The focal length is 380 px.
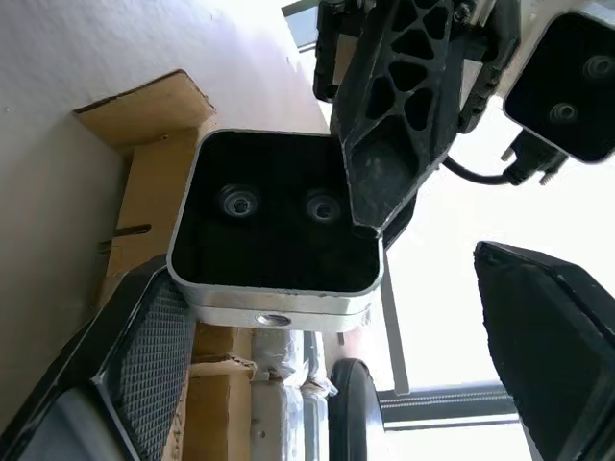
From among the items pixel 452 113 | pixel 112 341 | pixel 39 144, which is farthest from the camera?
pixel 39 144

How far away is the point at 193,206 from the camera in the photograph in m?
0.09

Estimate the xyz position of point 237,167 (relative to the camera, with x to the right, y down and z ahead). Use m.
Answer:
(-0.016, -0.016, 0.096)

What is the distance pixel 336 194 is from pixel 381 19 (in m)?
0.04

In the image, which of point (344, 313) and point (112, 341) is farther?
point (344, 313)

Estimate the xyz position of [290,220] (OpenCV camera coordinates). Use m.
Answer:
(-0.003, -0.002, 0.088)

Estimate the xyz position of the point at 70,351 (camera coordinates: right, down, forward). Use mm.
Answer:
(-36, 19, 59)

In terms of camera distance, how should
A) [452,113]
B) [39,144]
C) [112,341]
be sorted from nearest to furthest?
[112,341] < [452,113] < [39,144]

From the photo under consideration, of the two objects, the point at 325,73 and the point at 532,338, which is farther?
the point at 325,73

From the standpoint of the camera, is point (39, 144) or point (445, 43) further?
point (39, 144)

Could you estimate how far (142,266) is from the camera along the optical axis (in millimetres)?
80

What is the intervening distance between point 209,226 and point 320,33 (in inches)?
3.02

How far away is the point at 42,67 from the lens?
0.13 metres

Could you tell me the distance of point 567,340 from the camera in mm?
61

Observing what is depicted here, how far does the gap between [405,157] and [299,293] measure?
36 millimetres

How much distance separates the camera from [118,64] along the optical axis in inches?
6.69

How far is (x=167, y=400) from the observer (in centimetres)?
7.3

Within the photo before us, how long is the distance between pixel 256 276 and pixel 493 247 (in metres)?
0.05

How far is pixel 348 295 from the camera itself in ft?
0.26

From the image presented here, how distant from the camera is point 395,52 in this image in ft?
0.27

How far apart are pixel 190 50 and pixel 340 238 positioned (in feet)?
0.69

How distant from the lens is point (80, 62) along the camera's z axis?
5.82 inches
